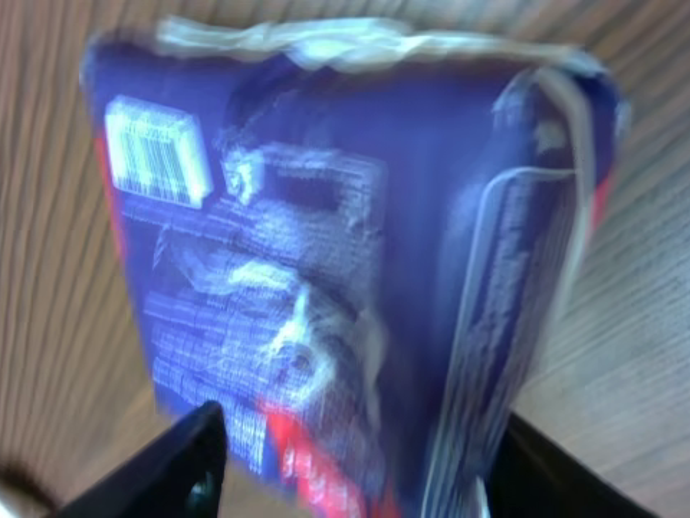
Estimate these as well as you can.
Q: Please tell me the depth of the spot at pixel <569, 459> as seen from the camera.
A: 6.8 cm
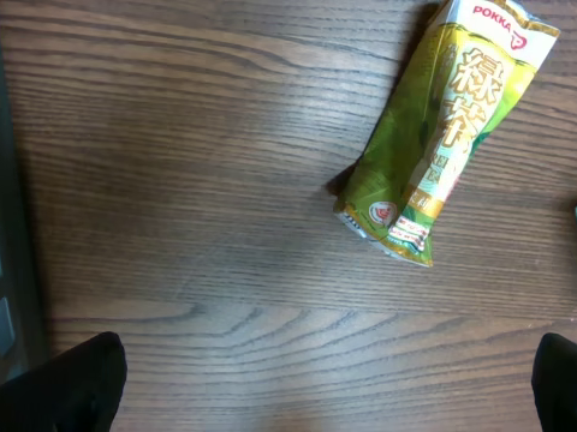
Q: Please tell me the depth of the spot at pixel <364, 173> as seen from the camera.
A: 20.6 cm
